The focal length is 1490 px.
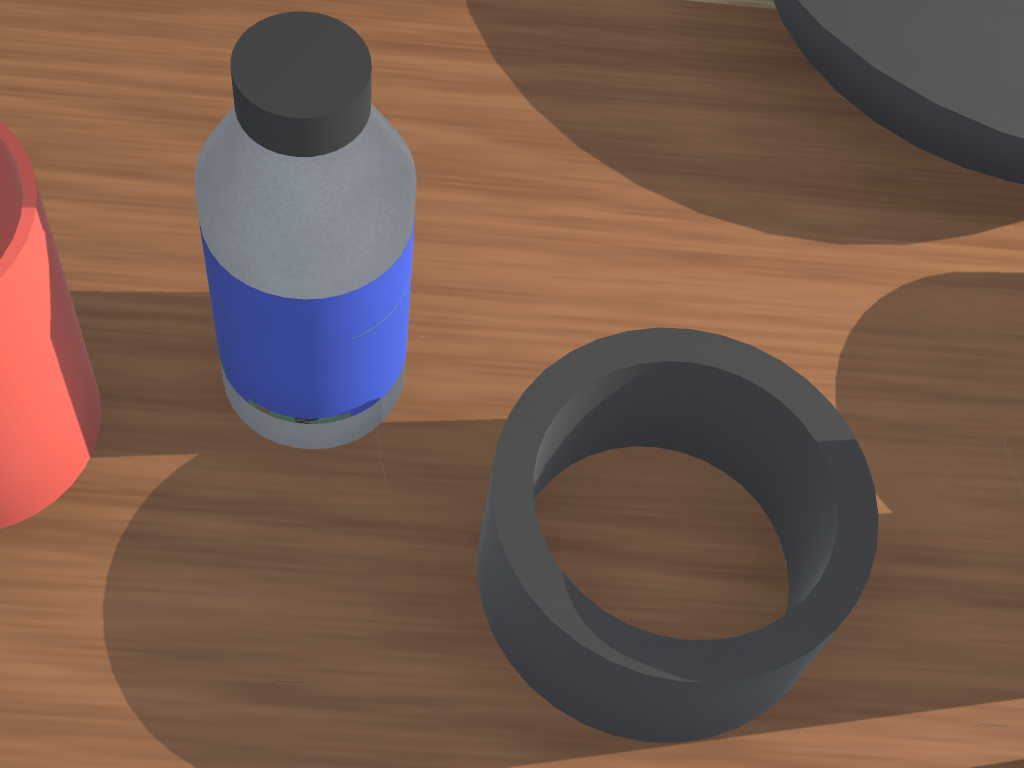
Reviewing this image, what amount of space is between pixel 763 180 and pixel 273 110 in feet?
0.70

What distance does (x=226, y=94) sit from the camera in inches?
18.82

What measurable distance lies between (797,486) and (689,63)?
0.567ft

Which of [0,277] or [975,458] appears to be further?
[975,458]

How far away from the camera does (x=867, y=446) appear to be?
435mm

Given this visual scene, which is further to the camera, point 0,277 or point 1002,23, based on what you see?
point 1002,23

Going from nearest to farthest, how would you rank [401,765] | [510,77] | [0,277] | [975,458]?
[0,277] < [401,765] < [975,458] < [510,77]

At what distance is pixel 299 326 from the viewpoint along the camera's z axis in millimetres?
362

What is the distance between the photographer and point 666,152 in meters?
0.48

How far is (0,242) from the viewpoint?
390 mm

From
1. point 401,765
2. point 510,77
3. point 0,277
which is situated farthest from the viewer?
point 510,77

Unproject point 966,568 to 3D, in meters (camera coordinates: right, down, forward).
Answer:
(0.127, 0.052, 0.418)

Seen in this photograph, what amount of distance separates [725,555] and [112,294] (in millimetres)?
192

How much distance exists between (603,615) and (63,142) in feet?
0.77

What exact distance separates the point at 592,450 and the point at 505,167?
0.342 feet

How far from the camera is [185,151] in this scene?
465mm

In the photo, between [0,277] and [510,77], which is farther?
[510,77]

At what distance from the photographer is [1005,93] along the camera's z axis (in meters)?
0.50

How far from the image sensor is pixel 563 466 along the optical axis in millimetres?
419

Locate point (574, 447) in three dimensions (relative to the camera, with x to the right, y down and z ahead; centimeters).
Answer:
(1.7, 1.8, 41.3)

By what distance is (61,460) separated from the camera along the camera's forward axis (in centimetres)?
39.3

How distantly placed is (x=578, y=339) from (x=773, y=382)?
0.250ft

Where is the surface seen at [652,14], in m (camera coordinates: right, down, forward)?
(0.048, -0.127, 0.513)
